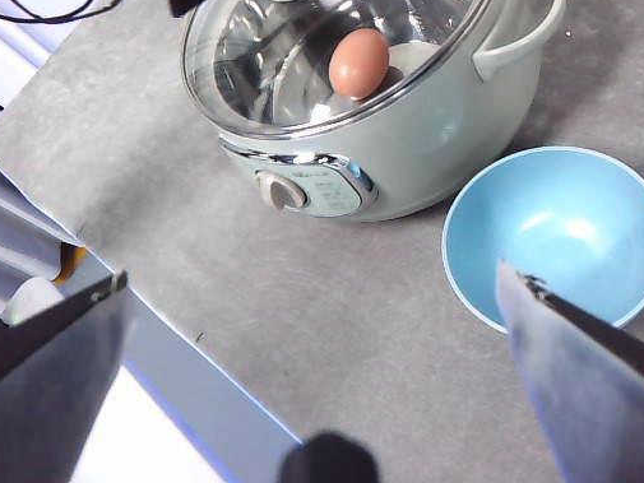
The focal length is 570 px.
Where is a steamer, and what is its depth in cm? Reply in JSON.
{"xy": [412, 125], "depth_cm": 33.8}
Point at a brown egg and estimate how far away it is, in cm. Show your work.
Location: (360, 63)
Opposite edges: (346, 99), (374, 28)
Apparent size = √((374 − 346)² + (99 − 28)²) = 76 px
Physical size ≈ 5.9 cm
Depth = focal length × physical size / apparent size = 570 × 5.9 / 76 = 44.2 cm
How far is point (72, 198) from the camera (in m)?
0.643
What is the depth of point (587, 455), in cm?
10.1
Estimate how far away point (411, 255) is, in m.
0.420
